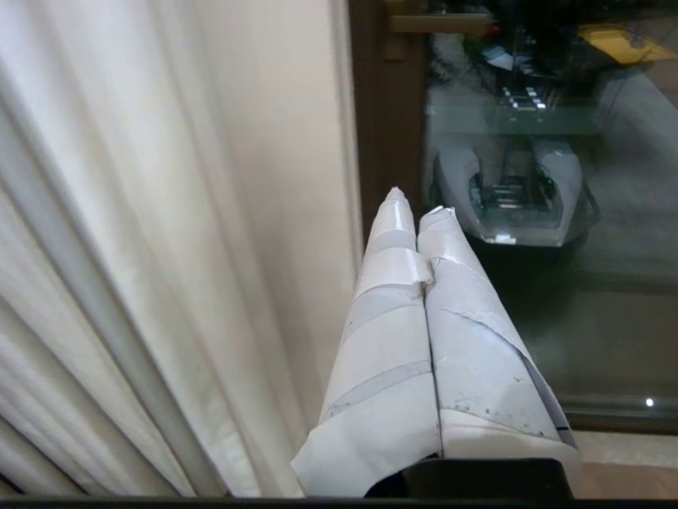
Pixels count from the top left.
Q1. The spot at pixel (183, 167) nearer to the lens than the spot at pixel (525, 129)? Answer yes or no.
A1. Yes.

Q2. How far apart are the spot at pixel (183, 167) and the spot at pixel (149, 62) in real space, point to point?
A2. 11.3 centimetres.

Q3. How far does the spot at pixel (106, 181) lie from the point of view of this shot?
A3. 44.9 centimetres.

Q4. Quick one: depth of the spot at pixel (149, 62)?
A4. 43.4 centimetres.

